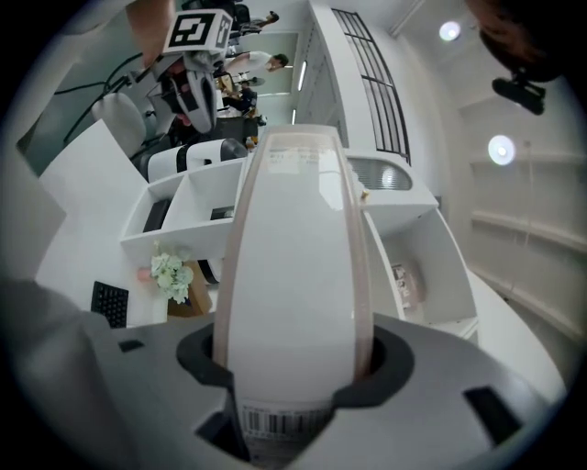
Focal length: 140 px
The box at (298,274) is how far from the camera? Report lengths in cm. 6.2cm
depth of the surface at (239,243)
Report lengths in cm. 7.1cm
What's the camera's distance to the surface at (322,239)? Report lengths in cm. 6.9cm
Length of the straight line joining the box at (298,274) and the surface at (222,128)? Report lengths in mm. 1934mm
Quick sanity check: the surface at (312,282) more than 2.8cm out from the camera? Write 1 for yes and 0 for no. 1
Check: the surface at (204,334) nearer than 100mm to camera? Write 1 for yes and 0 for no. 1
